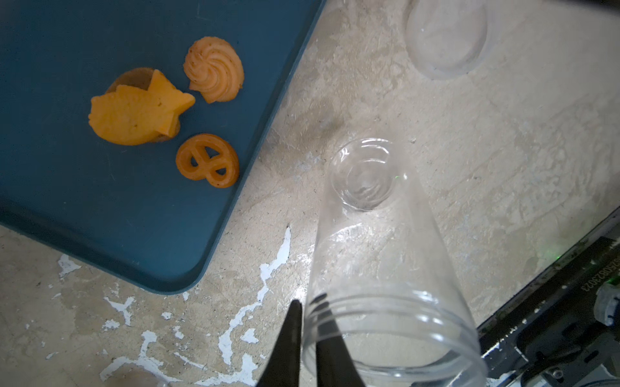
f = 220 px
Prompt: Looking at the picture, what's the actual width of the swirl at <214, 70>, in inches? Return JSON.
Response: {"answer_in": 1.5}

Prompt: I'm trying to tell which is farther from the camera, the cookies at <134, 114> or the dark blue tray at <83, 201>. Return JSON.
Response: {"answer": "dark blue tray"}

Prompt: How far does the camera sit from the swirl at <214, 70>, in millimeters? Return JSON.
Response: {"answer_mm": 151}

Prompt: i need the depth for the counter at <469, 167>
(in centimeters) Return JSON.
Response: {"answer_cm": 18.6}

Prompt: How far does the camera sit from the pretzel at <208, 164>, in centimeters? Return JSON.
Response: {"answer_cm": 16.7}

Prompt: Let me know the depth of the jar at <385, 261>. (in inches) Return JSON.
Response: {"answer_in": 7.8}

